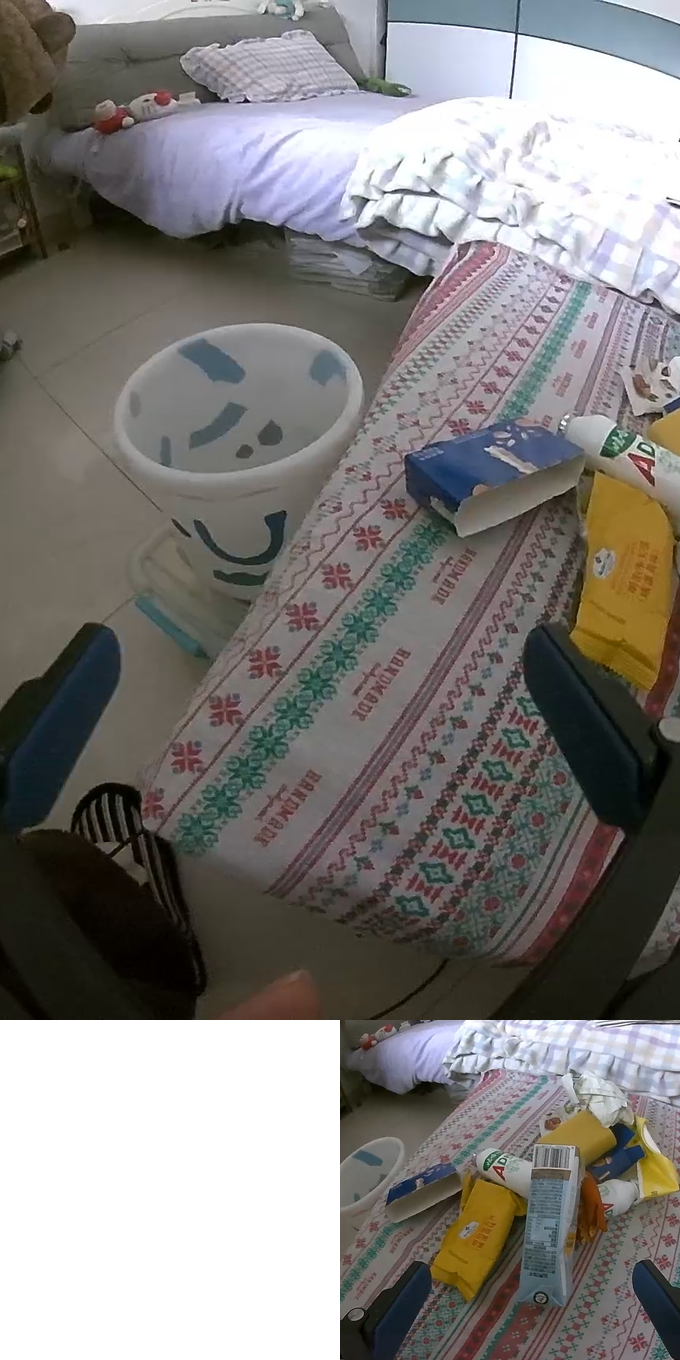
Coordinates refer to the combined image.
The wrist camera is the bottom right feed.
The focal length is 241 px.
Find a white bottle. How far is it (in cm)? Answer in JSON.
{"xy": [504, 1169], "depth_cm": 24.5}
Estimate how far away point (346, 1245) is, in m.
0.587
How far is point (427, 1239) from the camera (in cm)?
24.0
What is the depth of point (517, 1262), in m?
0.221
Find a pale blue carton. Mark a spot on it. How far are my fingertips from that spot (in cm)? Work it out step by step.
Where the fingertips would meet: pixel (535, 1260), depth: about 12.9 cm
Pale blue carton: pixel (551, 1228), depth: about 16.1 cm
Ahead = object depth - fingertip depth = 16.1 - 12.9 = 3.2 cm
Right of the fingertips: about 1.1 cm
Down from the fingertips: about -1.3 cm
Straight-line distance = sqrt(ahead^2 + right^2 + down^2) = sqrt(3.2^2 + 1.1^2 + (-1.3)^2) = 3.6 cm
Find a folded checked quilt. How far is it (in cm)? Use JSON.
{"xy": [590, 1037], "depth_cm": 37.6}
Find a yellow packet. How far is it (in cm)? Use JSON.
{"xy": [477, 1235], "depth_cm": 22.2}
